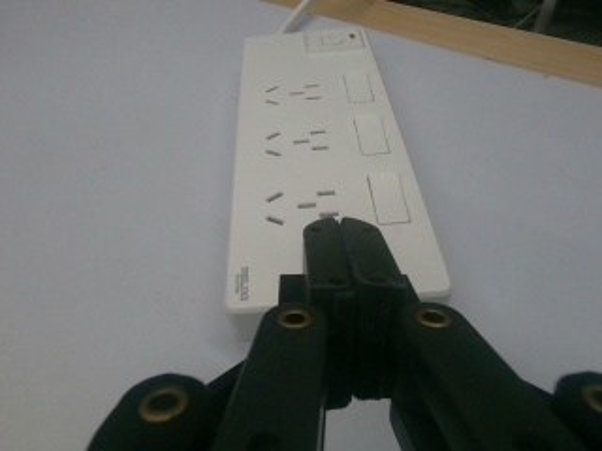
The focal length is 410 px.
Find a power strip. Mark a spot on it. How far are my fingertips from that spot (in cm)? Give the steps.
Where the fingertips would meet: pixel (325, 249), depth ≈ 11.2 cm
Power strip: pixel (322, 160), depth ≈ 19.7 cm
Forward = object depth - fingertip depth = 19.7 - 11.2 = 8.5 cm
Right of the fingertips ≈ 0.5 cm
Down from the fingertips ≈ -3.8 cm
Straight-line distance = √(forward² + right² + down²) = √(8.5² + 0.5² + (-3.8)²) = 9.3 cm
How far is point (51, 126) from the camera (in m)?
0.275
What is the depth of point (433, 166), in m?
0.225
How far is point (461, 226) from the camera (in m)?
0.197
